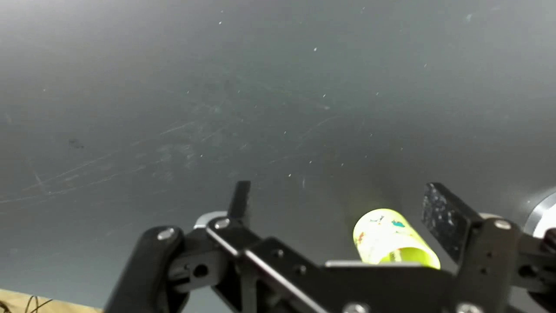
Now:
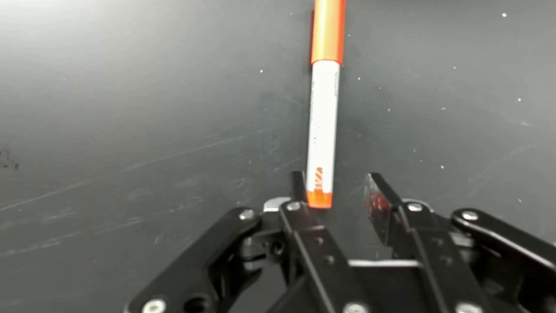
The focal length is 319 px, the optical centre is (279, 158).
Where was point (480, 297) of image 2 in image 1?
on the gripper
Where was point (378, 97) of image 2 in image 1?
[249, 99]
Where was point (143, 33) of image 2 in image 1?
[124, 76]
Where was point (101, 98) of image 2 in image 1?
[111, 111]
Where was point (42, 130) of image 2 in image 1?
[88, 128]
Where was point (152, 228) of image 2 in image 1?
[149, 168]
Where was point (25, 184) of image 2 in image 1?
[87, 153]
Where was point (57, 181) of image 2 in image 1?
[101, 151]
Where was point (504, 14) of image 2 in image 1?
[314, 48]
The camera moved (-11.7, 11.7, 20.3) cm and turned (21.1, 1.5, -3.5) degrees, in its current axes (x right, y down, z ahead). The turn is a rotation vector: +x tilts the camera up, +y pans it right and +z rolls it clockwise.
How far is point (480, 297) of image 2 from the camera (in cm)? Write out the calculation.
Match in image 1: it moves with the camera, so can't triangulate
Depth: about 7.3 cm
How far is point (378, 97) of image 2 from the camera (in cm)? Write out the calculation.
Match in image 1: (249, 99)
Lens distortion: small
Corrected for the turn = (249, 99) rotated by (-21.1, -1.5, 3.5) degrees = (241, 216)
Disparity in x = 241 - 378 = -137 px
Pixels from centre = 241 - 279 = -38 px
Depth = (focal length * move right - pixels from centre * move ahead) / disparity = (319 * (-11.7) - (-38) * 20.3) / (-137) = (-3732.3 - (-771.4)) / (-137) = -2960.9 / (-137) = 21.6 cm
